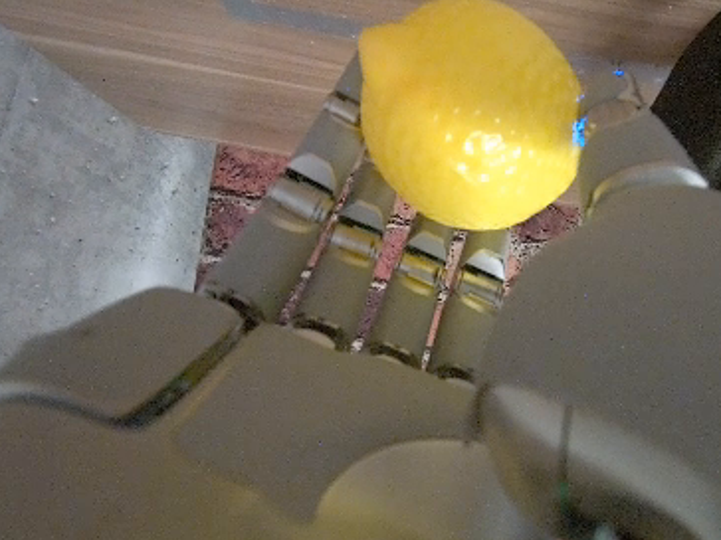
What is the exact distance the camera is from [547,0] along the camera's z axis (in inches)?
7.97

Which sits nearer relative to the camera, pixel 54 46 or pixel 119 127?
pixel 54 46

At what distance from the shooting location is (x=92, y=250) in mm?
512

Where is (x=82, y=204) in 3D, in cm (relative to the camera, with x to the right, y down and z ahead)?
(-27.0, -6.1, 48.2)

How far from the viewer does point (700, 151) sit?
0.526ft

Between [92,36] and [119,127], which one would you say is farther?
[119,127]

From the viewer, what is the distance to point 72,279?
499 mm

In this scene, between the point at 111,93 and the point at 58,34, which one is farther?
the point at 111,93

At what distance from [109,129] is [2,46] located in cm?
12.1

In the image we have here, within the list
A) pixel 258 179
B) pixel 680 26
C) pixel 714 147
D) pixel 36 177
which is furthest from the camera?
pixel 258 179

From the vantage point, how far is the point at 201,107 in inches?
17.01

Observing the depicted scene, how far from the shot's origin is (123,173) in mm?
522

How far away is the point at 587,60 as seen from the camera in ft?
0.765

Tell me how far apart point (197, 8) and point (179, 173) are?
35.9cm

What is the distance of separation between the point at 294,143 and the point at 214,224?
0.500ft

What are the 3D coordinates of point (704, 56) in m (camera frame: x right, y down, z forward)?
(0.141, -0.081, 0.159)

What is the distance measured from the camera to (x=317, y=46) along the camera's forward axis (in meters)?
0.291

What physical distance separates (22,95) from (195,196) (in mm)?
228

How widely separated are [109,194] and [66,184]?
0.059 m

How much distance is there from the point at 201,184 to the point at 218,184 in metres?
0.051

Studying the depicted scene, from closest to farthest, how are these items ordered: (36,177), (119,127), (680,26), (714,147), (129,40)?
(714,147), (680,26), (129,40), (36,177), (119,127)

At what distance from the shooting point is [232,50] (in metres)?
0.321

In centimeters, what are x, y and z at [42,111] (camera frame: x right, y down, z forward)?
(-26.3, -12.5, 41.2)
